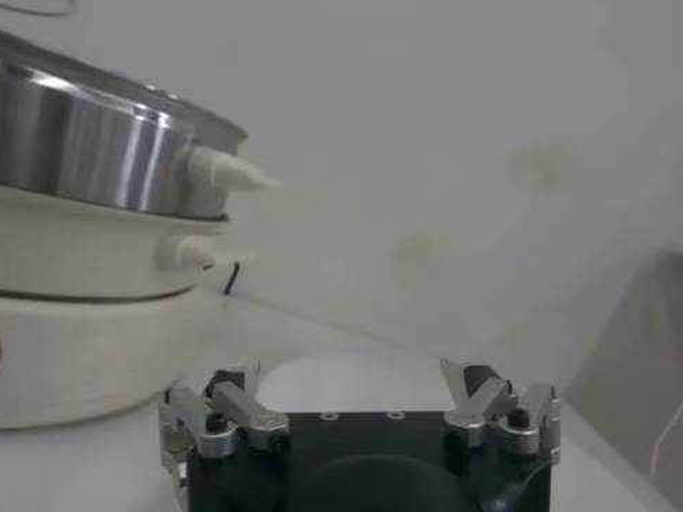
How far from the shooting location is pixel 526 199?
26.76 inches

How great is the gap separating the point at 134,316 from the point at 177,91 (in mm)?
522

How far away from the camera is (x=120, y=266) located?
277mm

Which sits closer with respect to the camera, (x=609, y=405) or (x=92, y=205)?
(x=92, y=205)

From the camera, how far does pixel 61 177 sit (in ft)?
0.795

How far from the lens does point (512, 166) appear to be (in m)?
0.675

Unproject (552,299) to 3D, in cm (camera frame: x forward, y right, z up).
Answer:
(69.6, 31.9, -6.6)

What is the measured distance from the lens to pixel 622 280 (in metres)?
0.688

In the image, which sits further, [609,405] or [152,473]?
[609,405]

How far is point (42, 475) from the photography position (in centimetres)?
24.8

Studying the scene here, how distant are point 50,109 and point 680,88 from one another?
0.777 m

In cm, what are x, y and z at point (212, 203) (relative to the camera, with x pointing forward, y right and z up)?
(33.9, -9.6, 3.9)

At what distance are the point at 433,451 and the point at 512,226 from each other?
587 mm

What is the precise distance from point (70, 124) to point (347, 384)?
335mm

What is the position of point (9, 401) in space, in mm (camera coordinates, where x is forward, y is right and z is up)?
(253, -190, -83)

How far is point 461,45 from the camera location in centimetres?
66.4

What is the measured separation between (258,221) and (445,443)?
0.579 metres

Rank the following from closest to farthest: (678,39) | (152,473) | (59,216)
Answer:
(59,216), (152,473), (678,39)

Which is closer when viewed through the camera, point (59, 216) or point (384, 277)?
point (59, 216)

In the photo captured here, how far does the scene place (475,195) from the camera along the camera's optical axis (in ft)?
2.238

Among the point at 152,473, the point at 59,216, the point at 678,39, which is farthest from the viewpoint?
the point at 678,39

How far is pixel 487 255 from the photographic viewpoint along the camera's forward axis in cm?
69.1

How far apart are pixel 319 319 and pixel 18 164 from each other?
20.42 inches
